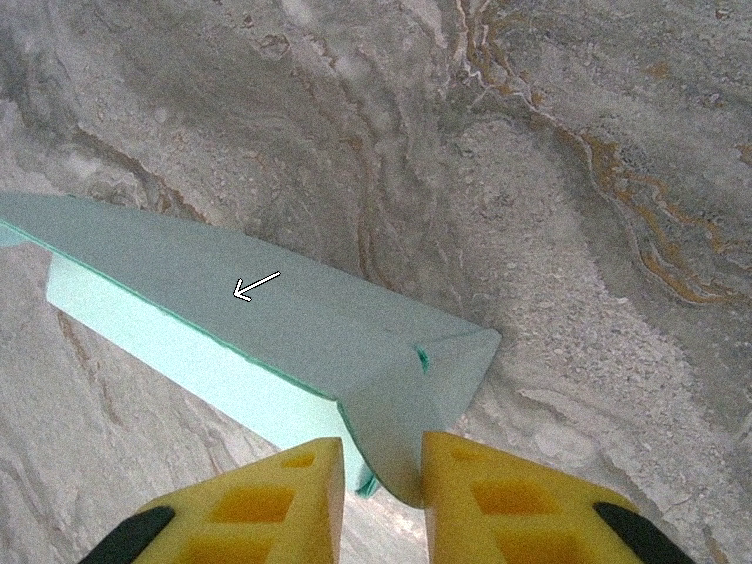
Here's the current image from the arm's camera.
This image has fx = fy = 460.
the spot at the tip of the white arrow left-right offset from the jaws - Left: 3.8 cm.
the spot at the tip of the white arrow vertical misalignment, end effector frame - Up: 1.8 cm.
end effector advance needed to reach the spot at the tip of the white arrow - 3.7 cm.
